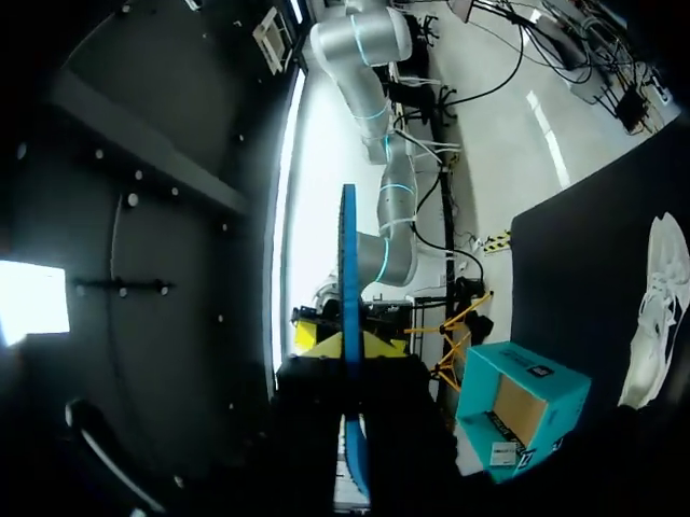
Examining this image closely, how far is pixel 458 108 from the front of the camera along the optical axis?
2.284 m

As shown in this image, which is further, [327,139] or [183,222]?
[327,139]

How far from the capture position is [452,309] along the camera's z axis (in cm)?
284.2

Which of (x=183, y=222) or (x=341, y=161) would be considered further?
(x=341, y=161)

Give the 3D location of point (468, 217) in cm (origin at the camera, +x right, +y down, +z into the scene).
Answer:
(145.5, -44.7, 250.8)

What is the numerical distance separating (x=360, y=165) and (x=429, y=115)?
130.8 cm

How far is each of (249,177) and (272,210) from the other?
0.809 meters

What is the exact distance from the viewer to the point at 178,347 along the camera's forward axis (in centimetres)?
198.9

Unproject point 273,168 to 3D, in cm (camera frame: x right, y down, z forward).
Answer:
(-113.5, -125.1, 305.3)

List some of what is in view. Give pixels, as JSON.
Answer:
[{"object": "shoebox", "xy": [518, 414]}, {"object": "shoe", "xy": [658, 307]}]

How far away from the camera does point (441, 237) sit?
3.135 meters

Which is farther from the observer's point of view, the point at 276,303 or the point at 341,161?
the point at 341,161

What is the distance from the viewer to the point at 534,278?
1.568 feet

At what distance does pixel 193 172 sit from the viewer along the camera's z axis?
81.07 inches

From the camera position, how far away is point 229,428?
241.8cm

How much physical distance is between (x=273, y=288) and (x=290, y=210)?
3.802 ft

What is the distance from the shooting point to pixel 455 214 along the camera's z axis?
9.633 feet

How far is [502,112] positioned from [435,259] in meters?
2.143
